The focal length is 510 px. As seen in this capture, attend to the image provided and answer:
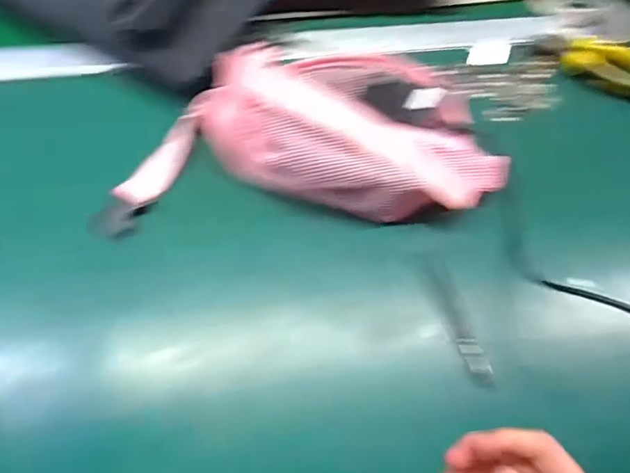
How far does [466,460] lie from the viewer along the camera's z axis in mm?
298

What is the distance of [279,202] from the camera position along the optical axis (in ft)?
1.586

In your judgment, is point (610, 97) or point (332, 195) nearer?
point (332, 195)

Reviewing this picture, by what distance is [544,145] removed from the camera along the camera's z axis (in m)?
0.540

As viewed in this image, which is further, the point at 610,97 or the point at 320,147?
the point at 610,97

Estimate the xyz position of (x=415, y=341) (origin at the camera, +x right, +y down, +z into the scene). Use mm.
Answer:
(87, 90, 437)

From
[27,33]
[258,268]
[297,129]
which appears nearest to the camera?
[297,129]

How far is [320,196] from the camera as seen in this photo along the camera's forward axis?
18.32 inches

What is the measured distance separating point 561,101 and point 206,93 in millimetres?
365

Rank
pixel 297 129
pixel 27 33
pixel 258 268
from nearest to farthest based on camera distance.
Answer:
pixel 297 129 → pixel 258 268 → pixel 27 33

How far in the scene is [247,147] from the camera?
18.38 inches

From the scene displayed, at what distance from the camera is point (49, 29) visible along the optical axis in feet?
2.438

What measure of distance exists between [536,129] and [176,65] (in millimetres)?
387

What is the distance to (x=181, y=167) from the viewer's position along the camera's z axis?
48.3 cm

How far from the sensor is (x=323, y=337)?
0.472 meters

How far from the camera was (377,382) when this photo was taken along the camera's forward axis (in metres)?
0.451

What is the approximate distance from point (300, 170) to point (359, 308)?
5.34 inches

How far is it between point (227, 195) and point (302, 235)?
0.273ft

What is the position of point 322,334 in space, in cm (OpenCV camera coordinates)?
(0.7, 9.1, 47.2)

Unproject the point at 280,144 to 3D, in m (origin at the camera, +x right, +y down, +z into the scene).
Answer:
(-0.031, -0.082, 0.452)

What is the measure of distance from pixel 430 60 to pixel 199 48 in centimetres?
26.1

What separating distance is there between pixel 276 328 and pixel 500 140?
316mm

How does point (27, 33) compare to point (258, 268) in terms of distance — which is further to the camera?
point (27, 33)
